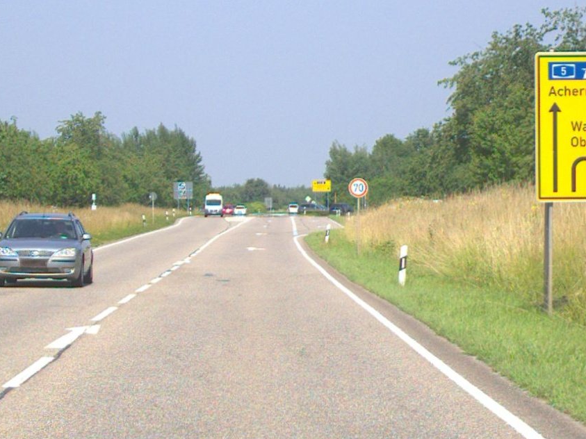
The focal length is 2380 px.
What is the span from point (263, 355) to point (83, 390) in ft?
18.5

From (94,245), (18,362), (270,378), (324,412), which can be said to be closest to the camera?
(324,412)

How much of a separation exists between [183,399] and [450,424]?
2776 millimetres

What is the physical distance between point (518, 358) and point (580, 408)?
5.60 meters

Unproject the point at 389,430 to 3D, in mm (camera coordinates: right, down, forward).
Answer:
(676, 1468, 16672)

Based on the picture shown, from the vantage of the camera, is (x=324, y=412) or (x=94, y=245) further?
(x=94, y=245)

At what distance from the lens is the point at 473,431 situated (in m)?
16.6

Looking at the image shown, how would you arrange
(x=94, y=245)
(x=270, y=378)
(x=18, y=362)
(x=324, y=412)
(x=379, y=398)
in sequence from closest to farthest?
(x=324, y=412)
(x=379, y=398)
(x=270, y=378)
(x=18, y=362)
(x=94, y=245)

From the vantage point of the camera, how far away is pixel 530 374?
21.9 meters

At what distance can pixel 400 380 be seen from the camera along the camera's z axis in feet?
71.4

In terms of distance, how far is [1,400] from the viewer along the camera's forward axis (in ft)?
60.7

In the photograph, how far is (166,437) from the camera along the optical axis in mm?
15898

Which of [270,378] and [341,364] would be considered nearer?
[270,378]

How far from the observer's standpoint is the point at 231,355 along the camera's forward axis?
24.8 meters

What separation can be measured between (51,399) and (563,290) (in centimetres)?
1918

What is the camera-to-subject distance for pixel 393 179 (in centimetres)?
7499

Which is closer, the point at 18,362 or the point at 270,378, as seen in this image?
the point at 270,378

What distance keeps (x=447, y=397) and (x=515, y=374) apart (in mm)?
3358

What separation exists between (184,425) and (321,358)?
7.82 metres

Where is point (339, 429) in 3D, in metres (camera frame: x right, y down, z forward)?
(0.32, 1.46, 16.64)

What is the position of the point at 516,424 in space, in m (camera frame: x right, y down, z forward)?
(1.60, 1.46, 17.06)

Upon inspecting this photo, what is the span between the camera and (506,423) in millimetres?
17173

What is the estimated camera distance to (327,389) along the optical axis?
2011cm
